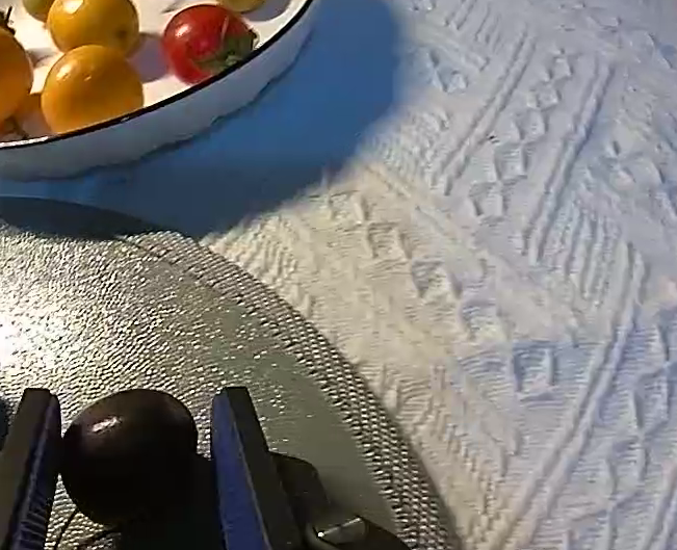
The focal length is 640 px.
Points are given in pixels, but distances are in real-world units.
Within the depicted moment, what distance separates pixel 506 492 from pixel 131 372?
0.09 m

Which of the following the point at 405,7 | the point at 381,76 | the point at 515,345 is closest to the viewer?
the point at 515,345

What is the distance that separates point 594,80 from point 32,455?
0.20 m

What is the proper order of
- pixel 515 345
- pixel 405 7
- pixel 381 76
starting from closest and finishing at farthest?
1. pixel 515 345
2. pixel 381 76
3. pixel 405 7

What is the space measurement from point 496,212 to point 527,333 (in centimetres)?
3.9

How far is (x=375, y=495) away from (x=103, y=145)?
0.390ft

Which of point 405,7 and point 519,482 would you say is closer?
point 519,482

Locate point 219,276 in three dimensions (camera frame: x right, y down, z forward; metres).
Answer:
(-0.031, 0.000, 0.163)

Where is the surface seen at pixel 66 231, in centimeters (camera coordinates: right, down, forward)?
(-8.1, -1.3, 17.8)

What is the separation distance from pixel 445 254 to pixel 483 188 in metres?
0.03

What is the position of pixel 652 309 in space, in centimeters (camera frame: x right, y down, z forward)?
(8.2, 0.9, 15.1)

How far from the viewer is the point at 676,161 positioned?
181 mm

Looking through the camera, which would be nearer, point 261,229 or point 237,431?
point 237,431

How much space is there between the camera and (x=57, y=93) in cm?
17.0

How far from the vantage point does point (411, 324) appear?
0.15 metres

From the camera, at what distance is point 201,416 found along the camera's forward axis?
0.452 feet

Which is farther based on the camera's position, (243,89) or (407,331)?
(243,89)

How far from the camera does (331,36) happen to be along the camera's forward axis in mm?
232

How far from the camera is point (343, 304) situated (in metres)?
0.16

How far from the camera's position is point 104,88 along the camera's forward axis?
17.1cm

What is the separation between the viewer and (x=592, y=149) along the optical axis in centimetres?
18.7

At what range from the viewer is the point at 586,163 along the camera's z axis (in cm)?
18.3

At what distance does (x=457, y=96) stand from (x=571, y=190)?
0.176ft
